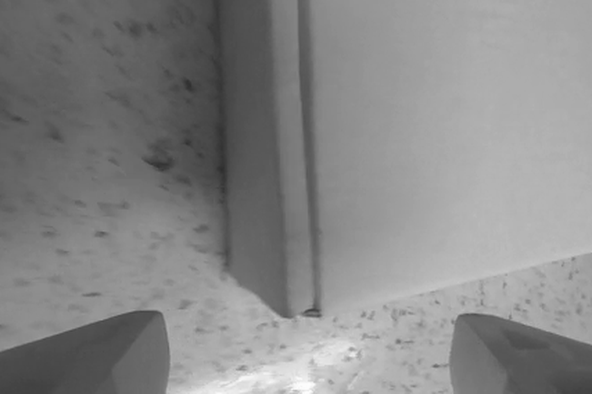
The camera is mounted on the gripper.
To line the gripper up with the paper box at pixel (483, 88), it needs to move 44 mm right.
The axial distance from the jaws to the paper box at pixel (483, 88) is 62 mm.
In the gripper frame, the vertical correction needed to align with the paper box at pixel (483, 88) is 23 mm up.
